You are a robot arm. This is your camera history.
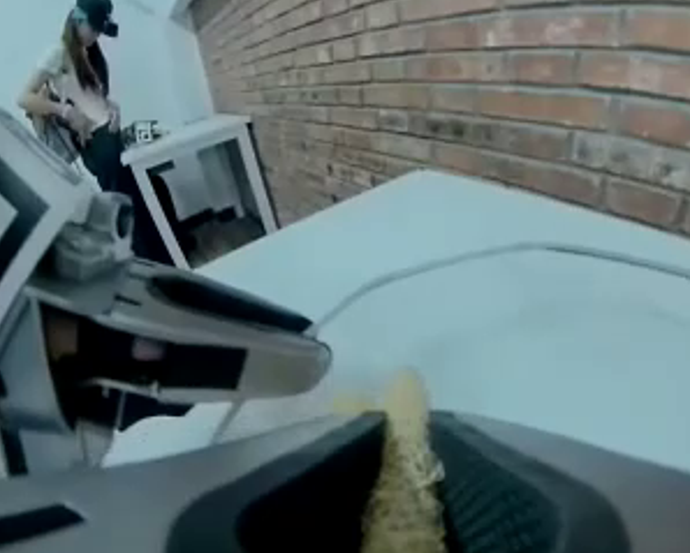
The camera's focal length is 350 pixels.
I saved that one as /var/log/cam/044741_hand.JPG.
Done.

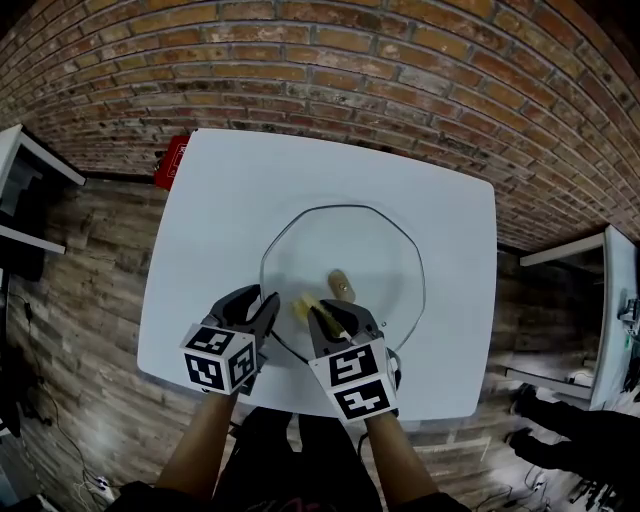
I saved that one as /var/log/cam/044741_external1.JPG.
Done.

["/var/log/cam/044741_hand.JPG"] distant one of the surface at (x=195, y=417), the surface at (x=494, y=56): The surface at (x=494, y=56)
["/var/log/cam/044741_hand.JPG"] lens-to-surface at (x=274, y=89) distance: 46.6 inches
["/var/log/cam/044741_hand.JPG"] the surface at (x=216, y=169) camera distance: 87.4 inches
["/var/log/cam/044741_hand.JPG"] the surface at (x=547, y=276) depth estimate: 11.2 inches
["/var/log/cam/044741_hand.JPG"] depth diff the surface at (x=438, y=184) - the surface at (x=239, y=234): -66.9 inches
